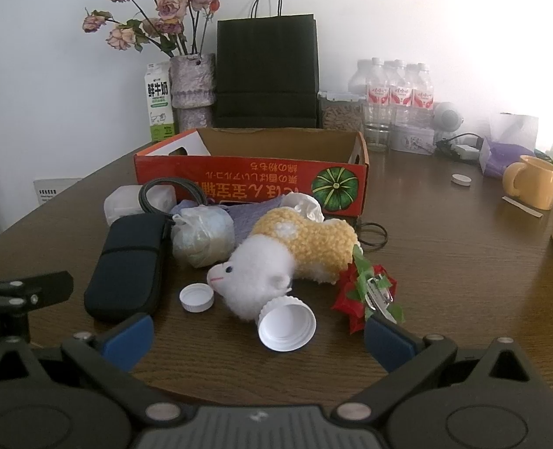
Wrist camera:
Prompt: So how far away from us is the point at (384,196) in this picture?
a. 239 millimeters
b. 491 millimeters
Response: b

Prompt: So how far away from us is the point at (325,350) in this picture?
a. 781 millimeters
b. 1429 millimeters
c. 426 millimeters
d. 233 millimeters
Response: d

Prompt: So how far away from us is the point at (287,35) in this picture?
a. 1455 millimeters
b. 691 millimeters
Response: b

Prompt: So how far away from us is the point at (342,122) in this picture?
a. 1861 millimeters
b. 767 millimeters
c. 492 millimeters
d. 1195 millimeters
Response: b

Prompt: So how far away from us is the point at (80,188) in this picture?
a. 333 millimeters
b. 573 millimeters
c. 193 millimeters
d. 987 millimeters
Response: b

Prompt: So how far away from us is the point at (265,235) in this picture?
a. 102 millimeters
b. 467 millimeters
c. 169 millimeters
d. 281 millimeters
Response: d

